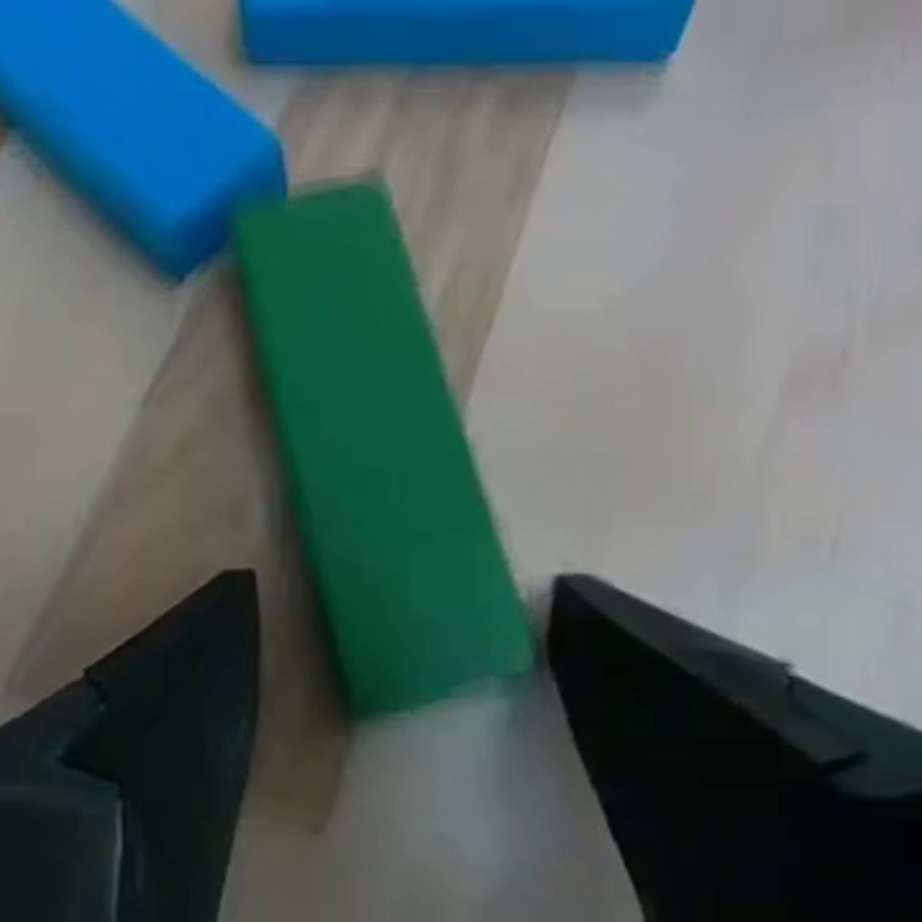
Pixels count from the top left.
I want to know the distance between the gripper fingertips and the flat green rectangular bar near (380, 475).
19 millimeters
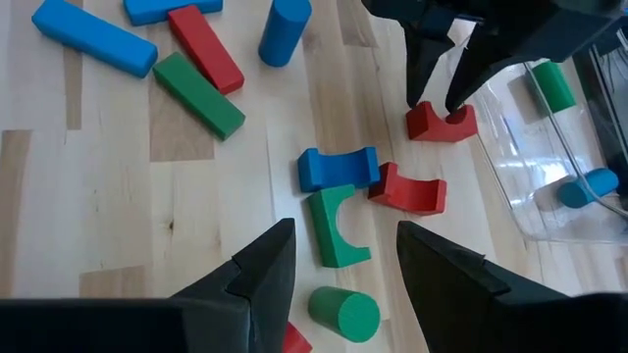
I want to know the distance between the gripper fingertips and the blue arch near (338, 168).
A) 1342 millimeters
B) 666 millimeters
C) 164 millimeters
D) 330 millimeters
C)
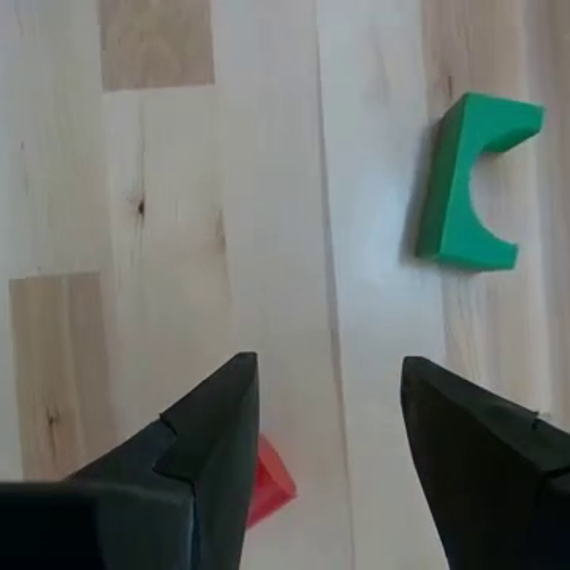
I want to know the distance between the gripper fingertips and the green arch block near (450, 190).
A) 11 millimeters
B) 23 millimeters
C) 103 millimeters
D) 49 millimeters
C)
